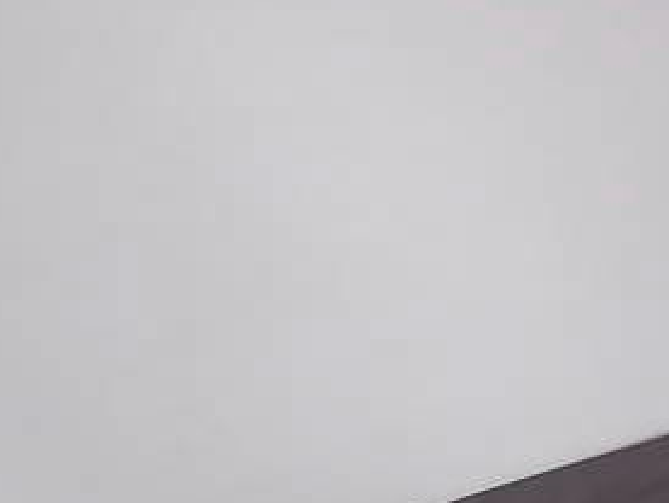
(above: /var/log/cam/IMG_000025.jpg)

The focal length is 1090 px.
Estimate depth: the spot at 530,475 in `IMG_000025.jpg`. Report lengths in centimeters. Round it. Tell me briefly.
About 75 cm from the camera.
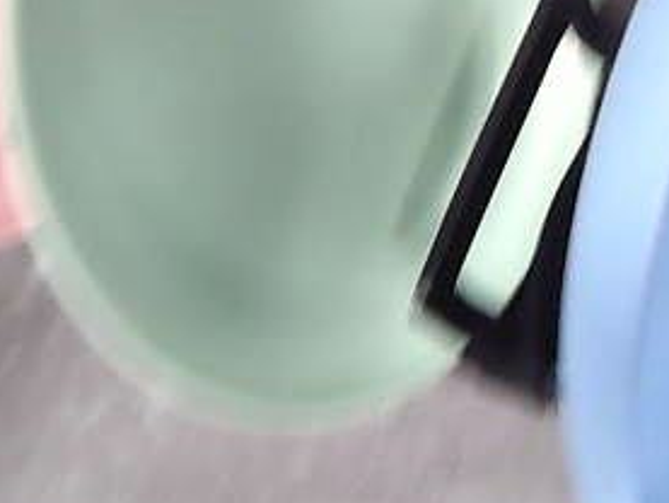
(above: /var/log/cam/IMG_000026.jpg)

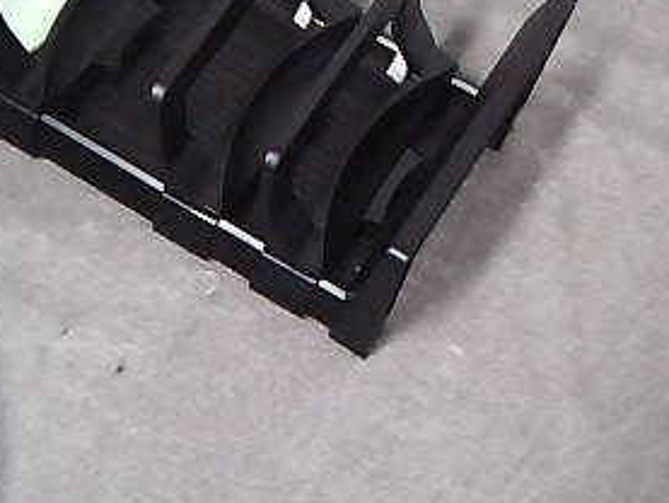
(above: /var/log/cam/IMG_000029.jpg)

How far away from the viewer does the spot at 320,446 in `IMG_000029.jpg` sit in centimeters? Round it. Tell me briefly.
Looks like 38 cm.
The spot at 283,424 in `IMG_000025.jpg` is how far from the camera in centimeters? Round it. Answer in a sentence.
Its depth is about 75 cm.
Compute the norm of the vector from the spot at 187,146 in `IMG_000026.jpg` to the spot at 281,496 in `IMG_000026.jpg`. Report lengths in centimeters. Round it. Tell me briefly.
Somewhere around 14 cm.
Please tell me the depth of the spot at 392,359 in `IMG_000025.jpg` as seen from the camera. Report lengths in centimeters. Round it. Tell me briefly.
Roughly 74 cm.
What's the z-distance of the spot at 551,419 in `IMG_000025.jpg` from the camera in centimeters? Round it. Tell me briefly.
74 cm, roughly.
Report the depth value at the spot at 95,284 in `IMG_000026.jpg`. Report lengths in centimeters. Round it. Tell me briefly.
Depth: 28 cm.
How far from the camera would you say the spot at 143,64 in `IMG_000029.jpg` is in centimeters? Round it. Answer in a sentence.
The depth is 42 cm.
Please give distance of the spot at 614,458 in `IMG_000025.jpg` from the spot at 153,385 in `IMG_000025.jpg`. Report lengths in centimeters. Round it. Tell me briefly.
approx 32 cm
